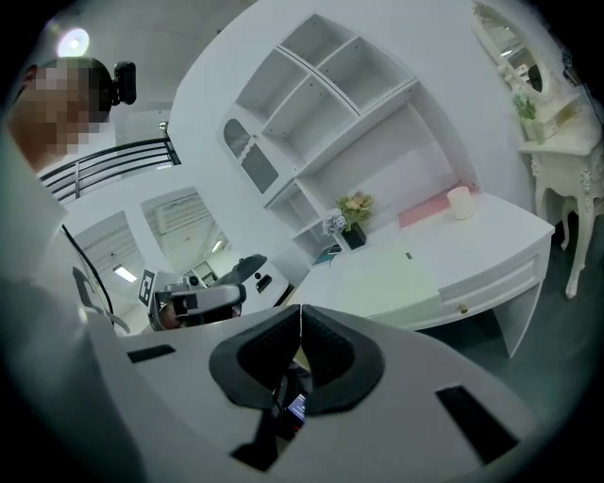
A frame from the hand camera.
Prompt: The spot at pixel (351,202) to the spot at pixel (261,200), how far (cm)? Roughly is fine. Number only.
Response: 53

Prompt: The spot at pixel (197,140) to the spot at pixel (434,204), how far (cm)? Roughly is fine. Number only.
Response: 226

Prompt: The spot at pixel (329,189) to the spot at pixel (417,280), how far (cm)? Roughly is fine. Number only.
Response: 75

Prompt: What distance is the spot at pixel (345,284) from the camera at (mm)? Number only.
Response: 441

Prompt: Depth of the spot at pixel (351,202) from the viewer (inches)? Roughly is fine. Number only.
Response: 30

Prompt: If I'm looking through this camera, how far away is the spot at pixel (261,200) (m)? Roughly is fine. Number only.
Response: 0.84

